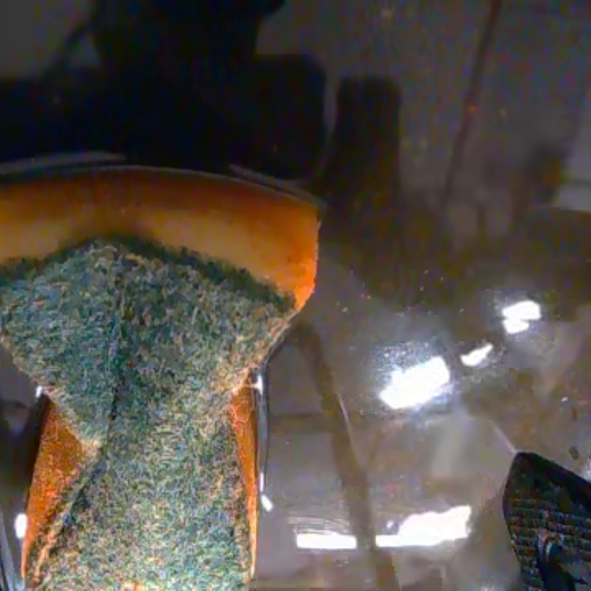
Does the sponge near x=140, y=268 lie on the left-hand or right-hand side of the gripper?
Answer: Left.
